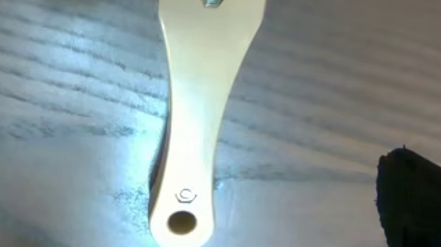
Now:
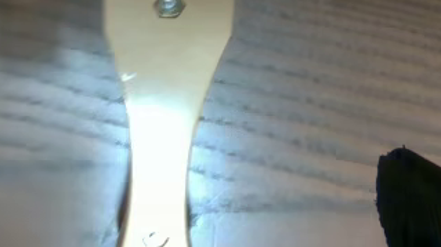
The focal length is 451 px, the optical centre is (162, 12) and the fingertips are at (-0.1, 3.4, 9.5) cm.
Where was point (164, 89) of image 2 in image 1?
[202, 69]
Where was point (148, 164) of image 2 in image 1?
[183, 134]
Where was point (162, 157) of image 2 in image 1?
[196, 129]
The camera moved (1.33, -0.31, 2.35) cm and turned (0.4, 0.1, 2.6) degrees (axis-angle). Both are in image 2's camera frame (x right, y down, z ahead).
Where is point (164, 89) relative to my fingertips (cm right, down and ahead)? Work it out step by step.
Same point in image 1: (202, 69)
Lens distortion: small
Corrected for the turn = (202, 69) rotated by (-0.4, -0.1, -2.6) degrees = (204, 70)
Shift in x = 204 - 164 = 40 px
Pixels from centre = 204 - 162 = 42 px
Depth = (focal length * move right - pixels from centre * move ahead) / shift = (451 * 1.33 - 42 * 2.35) / 40 = (599.83 - 98.7) / 40 = 501.13 / 40 = 12.5 cm
Right of the camera = (x - centre x) * depth / focal length = (164 - 162) * 12.5 / 451 = 0.1 cm
Down from the camera = (y - centre y) * depth / focal length = (89 - 12) * 12.5 / 451 = 2.1 cm
Offset = (right, down, depth) - fingertips = (0.1, 2.1, 12.5) - (-0.1, 3.4, 9.5) = (0.2, -1.3, 3.0) cm
Between the fingers? no
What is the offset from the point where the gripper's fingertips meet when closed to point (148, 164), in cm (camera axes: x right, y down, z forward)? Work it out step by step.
Same point in image 1: (183, 134)
Lens distortion: small
Corrected for the turn = (183, 134) rotated by (-0.4, -0.1, -2.6) degrees = (188, 136)
Shift in x = 188 - 148 = 40 px
Pixels from centre = 188 - 162 = 26 px
Depth = (focal length * move right - pixels from centre * move ahead) / shift = (451 * 1.33 - 26 * 2.35) / 40 = (599.83 - 61.1) / 40 = 538.73 / 40 = 13.5 cm
Right of the camera = (x - centre x) * depth / focal length = (148 - 162) * 13.5 / 451 = -0.4 cm
Down from the camera = (y - centre y) * depth / focal length = (164 - 12) * 13.5 / 451 = 4.5 cm
Offset = (right, down, depth) - fingertips = (-0.4, 4.5, 13.5) - (-0.1, 3.4, 9.5) = (-0.3, 1.1, 4.0) cm
Between the fingers? no
